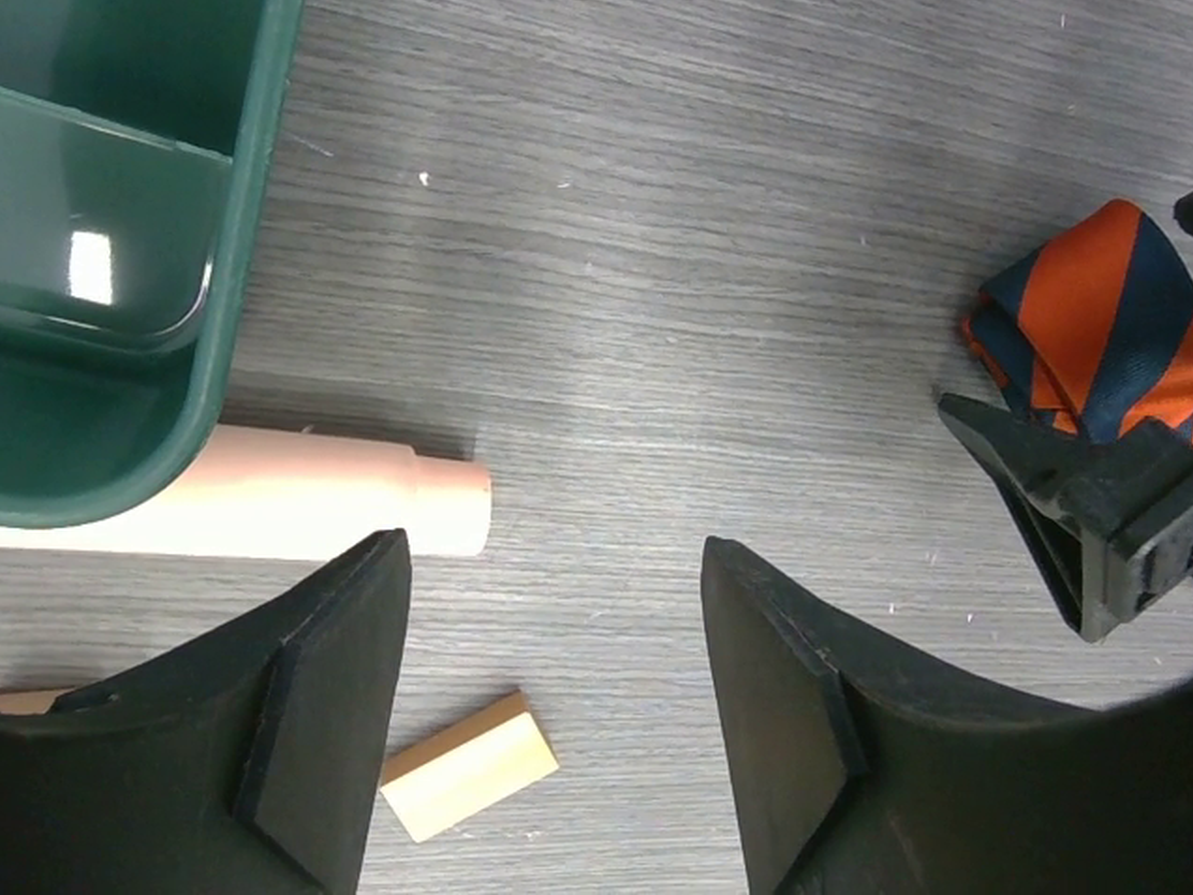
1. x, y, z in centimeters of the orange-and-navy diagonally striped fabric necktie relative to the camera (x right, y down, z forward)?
14.3, -3.3, 22.0
